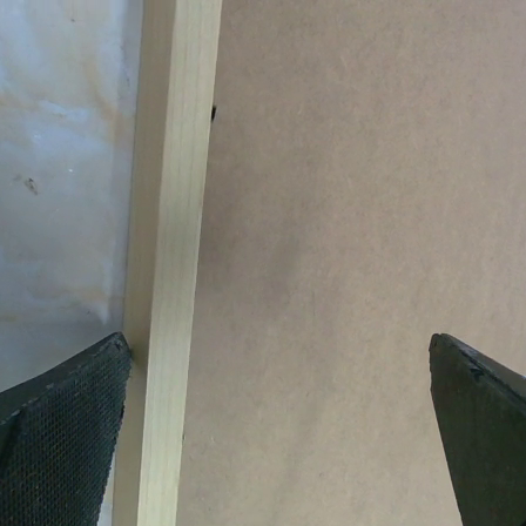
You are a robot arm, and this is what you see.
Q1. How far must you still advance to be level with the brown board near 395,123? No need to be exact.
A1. 4 in.

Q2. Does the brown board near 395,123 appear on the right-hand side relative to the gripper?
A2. Yes.

